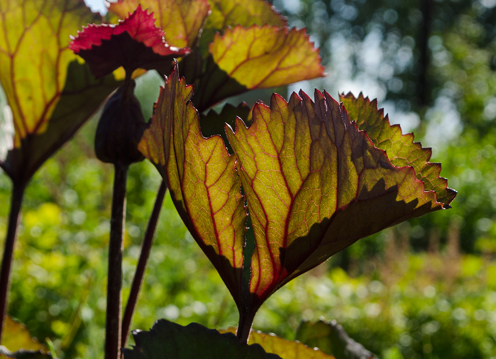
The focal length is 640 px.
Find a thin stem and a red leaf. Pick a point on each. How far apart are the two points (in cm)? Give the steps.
Thin stem: at (143, 262), depth ~ 42.1 cm
Red leaf: at (124, 44), depth ~ 34.8 cm
Gap in the image plane ~ 12.7 cm
Depth gap = 42.1 - 34.8 = 7.3 cm
Distance = sqrt(gap in the image plane**2 + depth gap**2) = sqrt(12.7**2 + 7.3**2) = 14.6 cm
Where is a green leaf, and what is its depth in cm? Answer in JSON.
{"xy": [198, 180], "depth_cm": 32.3}
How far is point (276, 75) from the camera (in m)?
0.427
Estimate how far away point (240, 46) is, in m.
0.410
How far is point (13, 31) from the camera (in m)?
0.451
